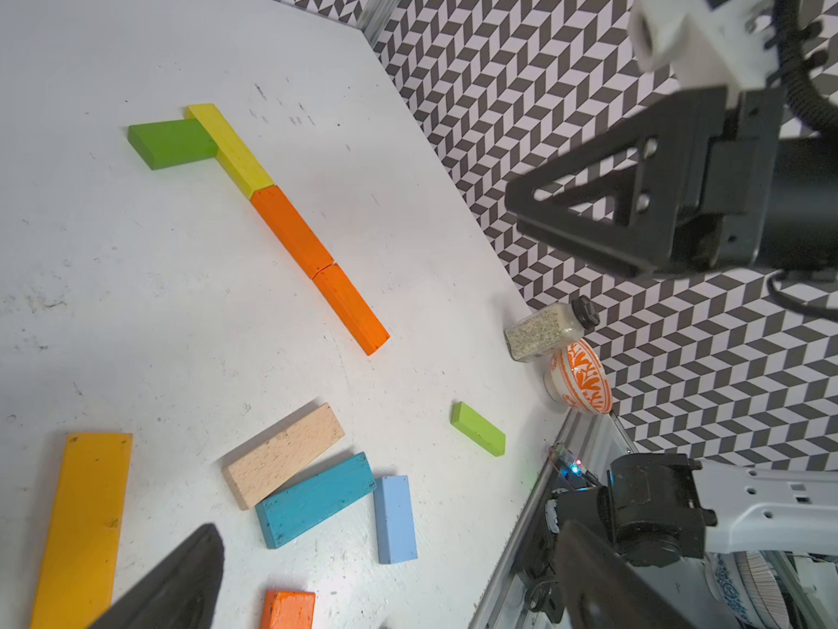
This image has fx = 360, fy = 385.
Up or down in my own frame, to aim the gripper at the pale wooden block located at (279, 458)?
down
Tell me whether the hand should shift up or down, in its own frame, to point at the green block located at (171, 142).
up
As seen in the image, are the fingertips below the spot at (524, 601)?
nope
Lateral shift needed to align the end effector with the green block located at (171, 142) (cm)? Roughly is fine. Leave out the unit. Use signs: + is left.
+17
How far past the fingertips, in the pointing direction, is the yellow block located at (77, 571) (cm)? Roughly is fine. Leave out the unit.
4
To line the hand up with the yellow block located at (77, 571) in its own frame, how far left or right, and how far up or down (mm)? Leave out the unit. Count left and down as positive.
+144, +93
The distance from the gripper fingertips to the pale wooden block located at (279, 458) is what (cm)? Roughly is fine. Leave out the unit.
18
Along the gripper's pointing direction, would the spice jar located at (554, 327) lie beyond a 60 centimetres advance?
nope
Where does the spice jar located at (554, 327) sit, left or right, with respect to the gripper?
right
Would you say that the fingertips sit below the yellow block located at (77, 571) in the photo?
nope
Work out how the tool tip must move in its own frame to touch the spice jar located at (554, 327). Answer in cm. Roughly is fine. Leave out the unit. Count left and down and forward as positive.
-24, +13, +36
